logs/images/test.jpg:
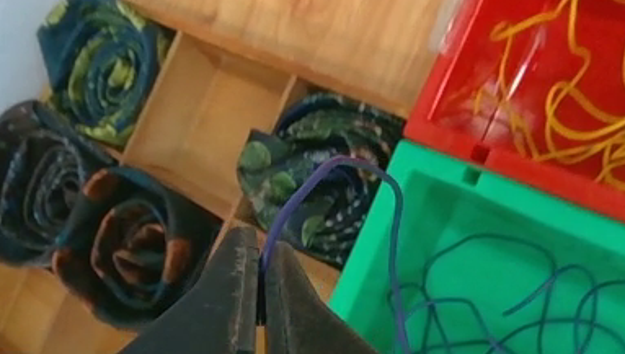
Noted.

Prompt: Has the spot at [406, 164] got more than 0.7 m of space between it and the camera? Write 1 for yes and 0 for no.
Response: 0

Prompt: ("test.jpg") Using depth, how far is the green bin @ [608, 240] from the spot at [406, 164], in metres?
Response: That's roughly 0.083 m.

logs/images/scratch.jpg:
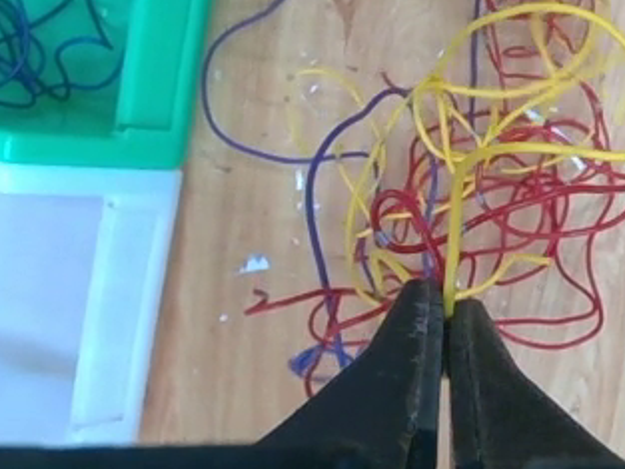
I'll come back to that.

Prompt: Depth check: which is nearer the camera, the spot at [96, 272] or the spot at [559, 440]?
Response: Looks like the spot at [559, 440].

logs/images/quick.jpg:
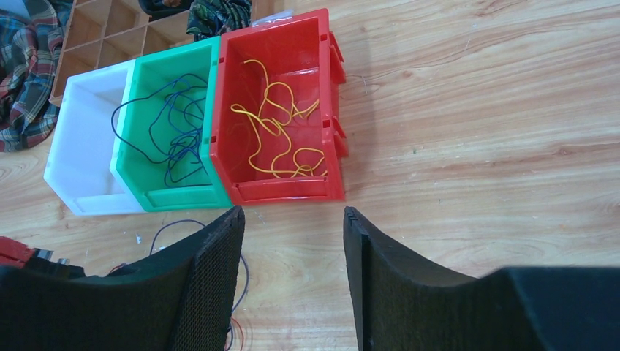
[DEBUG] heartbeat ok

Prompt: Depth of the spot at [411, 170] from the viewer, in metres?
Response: It's about 0.311 m away.

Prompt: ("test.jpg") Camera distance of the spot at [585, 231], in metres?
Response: 0.269 m or so.

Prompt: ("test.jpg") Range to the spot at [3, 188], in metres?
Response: 0.432 m, roughly.

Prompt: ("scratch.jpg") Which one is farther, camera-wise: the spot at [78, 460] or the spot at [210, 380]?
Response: It would be the spot at [210, 380].

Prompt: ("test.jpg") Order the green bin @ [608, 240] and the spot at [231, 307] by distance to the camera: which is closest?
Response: The spot at [231, 307] is nearer.

